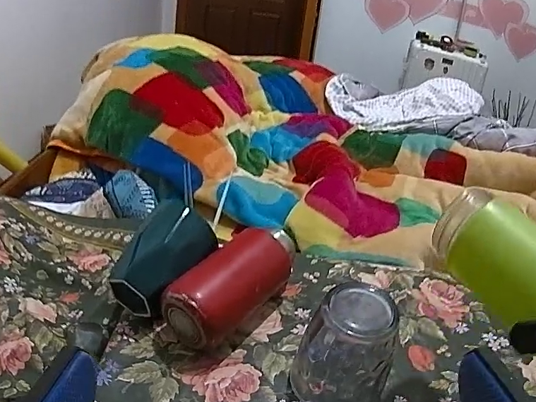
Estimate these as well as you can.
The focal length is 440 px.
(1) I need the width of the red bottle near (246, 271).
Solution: 5.4 centimeters.
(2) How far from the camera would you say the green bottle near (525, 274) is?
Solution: 21.6 centimeters.
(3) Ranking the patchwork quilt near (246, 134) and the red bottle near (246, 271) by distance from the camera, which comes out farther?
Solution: The patchwork quilt.
